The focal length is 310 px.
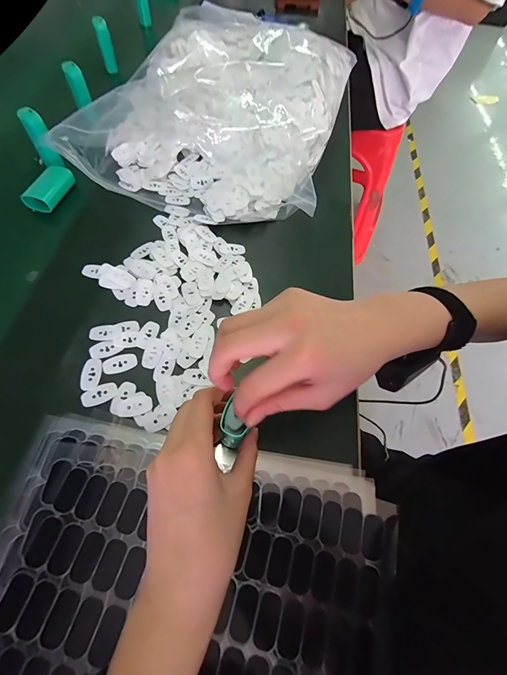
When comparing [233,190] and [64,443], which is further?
[233,190]

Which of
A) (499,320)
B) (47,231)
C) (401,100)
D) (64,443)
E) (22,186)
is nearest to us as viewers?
(64,443)

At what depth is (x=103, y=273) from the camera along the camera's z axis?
13.27 inches

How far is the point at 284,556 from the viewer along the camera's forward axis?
23.4 cm

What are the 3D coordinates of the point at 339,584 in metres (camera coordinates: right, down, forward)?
(0.063, 0.179, 0.229)

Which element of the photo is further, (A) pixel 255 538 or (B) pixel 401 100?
(B) pixel 401 100

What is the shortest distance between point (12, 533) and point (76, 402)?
0.328 ft

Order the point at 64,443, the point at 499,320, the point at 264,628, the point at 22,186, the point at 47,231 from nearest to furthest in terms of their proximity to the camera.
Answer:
the point at 264,628 → the point at 64,443 → the point at 499,320 → the point at 47,231 → the point at 22,186

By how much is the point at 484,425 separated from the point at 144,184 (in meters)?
1.167

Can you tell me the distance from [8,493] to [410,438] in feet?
3.497

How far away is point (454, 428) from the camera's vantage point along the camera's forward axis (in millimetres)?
1010

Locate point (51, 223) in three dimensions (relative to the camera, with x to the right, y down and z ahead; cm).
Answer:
(-24.8, -14.1, 38.4)

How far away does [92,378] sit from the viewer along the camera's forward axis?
0.944 ft

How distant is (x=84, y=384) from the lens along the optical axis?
0.284 meters

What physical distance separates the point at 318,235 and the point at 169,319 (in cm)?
22.4

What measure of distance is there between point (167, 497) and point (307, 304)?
146 millimetres

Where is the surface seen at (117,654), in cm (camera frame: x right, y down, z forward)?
(-7.3, 17.1, 16.9)

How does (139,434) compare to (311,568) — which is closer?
(311,568)

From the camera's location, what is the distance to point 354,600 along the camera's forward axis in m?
0.225

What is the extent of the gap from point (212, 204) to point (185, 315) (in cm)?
15.3

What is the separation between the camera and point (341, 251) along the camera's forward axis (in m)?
0.408

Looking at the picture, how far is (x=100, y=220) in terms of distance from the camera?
37.7 cm

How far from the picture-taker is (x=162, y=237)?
14.74 inches
